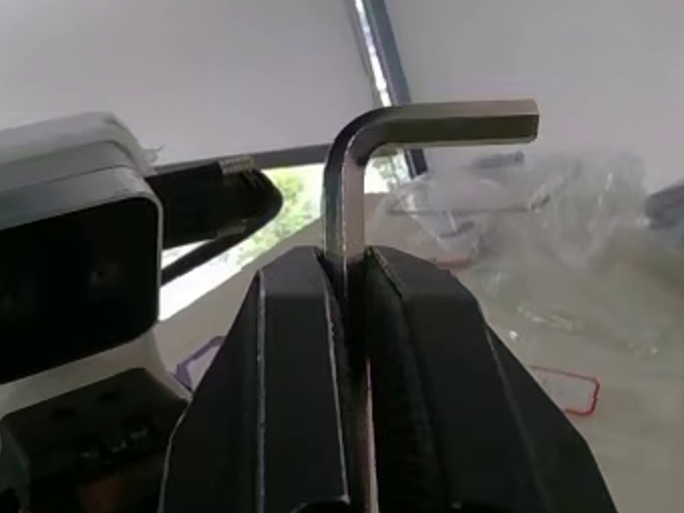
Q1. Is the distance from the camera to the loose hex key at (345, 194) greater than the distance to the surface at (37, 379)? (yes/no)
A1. no

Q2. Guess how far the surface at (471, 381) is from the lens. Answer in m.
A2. 0.071 m

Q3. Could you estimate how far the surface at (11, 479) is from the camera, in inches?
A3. 6.2 in

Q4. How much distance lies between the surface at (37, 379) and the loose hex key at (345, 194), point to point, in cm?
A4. 10.1 cm

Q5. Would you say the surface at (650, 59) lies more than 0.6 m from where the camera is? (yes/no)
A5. yes

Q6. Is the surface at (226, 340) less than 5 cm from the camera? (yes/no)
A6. no

